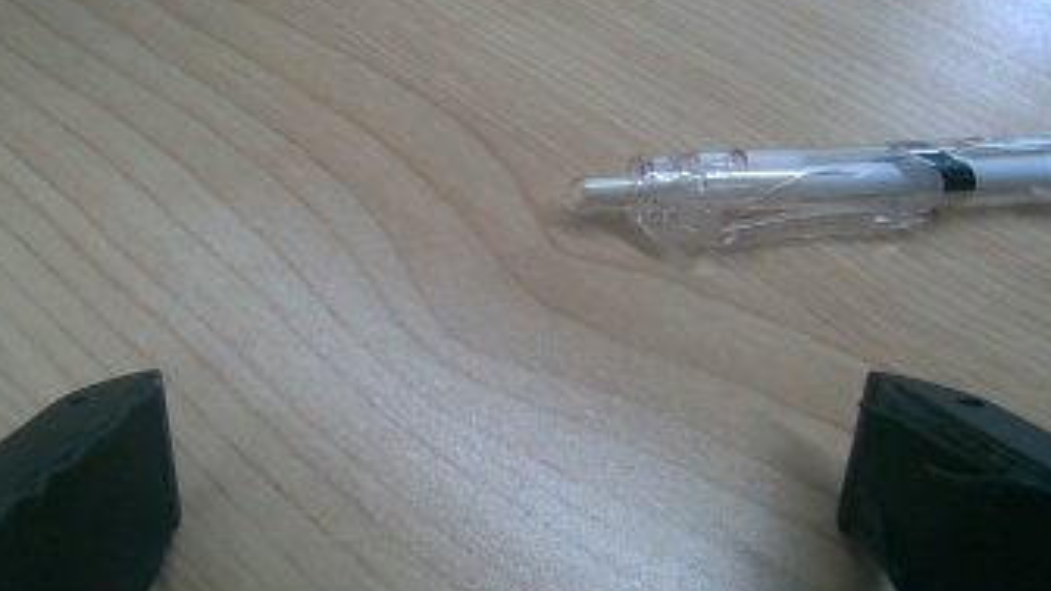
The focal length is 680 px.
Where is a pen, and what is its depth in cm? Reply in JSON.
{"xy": [708, 198], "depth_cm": 11.1}
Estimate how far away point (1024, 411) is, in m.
0.102
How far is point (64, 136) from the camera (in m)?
0.127
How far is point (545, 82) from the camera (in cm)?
13.3
